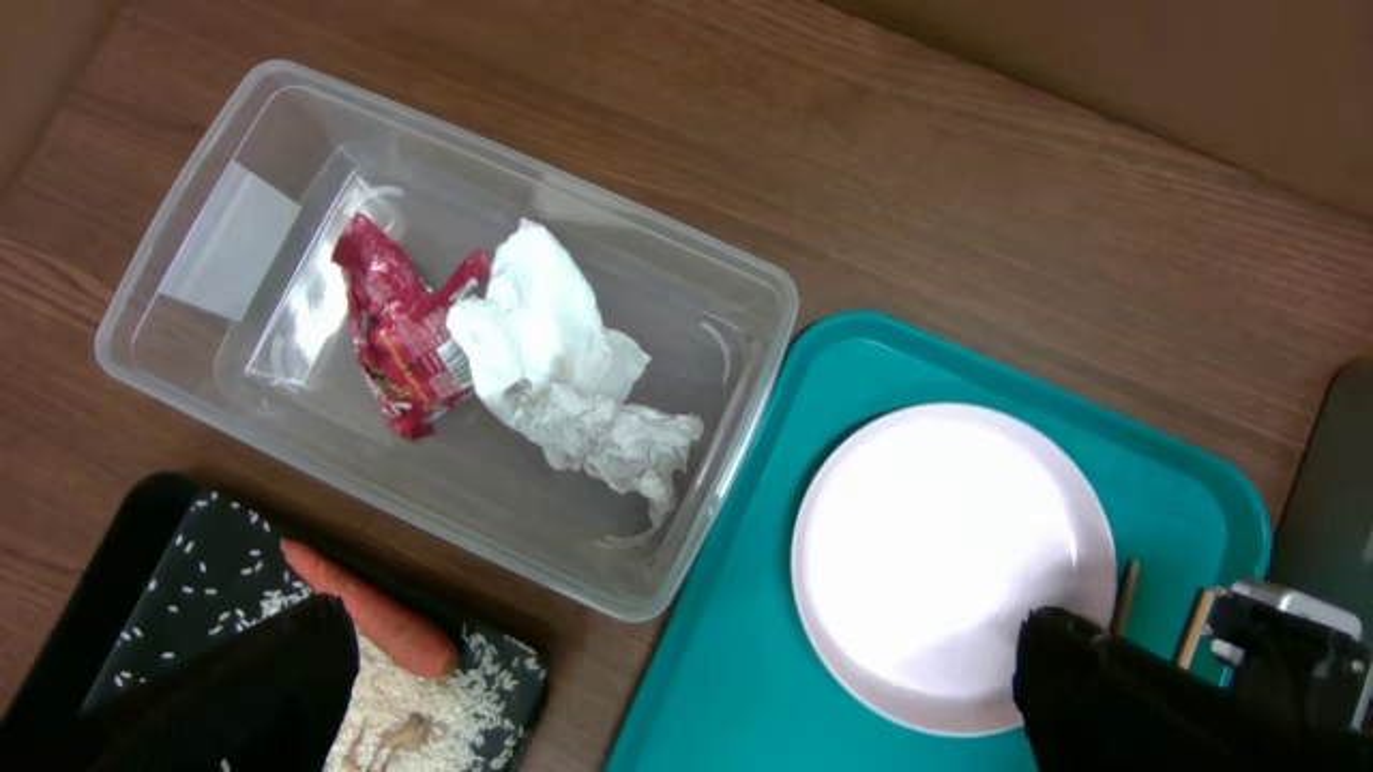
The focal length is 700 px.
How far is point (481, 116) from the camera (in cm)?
47.1
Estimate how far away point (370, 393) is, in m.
0.439
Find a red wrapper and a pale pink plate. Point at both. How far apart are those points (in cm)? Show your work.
Red wrapper: at (412, 357), depth ≈ 40.9 cm
Pale pink plate: at (951, 537), depth ≈ 42.0 cm
Gap across the image ≈ 33.8 cm
Depth gap = 42.0 − 40.9 = 1.1 cm
Straight-line distance = √(gap across the image² + depth gap²) = √(33.8² + 1.1²) = 33.8 cm
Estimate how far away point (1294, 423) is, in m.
0.429
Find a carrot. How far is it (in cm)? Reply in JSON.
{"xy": [408, 635], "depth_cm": 39.9}
